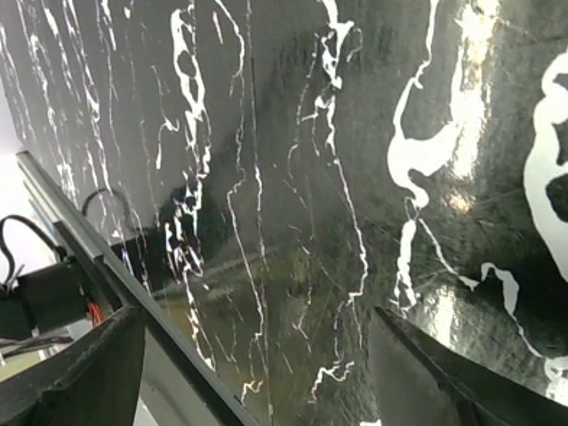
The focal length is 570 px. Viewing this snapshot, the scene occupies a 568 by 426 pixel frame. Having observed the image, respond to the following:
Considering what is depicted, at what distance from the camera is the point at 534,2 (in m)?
0.107

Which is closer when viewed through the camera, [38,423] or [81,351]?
[38,423]

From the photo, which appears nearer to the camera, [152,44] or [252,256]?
[252,256]

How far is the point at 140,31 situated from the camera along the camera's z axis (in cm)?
26.8

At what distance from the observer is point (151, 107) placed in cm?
28.7

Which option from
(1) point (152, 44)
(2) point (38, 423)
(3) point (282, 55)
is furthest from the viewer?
(1) point (152, 44)

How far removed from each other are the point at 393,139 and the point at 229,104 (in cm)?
8.8

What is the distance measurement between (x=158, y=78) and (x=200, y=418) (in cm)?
23.5

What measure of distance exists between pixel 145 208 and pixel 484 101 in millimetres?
258

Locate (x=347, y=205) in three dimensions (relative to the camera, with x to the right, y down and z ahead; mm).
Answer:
(19, -2, 173)

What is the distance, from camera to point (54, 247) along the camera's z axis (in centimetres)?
60.8

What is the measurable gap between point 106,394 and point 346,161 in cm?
9.5

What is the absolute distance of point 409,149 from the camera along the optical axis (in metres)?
0.144

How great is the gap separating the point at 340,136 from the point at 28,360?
79.4cm

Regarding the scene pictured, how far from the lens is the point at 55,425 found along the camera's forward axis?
0.267ft

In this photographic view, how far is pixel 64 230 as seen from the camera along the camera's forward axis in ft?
1.940

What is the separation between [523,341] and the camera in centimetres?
13.1

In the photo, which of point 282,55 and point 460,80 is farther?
point 282,55

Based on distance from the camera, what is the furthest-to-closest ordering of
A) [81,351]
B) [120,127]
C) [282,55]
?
1. [120,127]
2. [282,55]
3. [81,351]

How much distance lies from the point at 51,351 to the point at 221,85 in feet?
2.431

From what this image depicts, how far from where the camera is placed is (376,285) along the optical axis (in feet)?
0.566

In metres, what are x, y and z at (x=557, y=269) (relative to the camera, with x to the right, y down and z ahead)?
(0.057, 0.012, 0.118)

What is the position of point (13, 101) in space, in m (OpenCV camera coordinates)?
(-0.316, -0.130, 0.654)
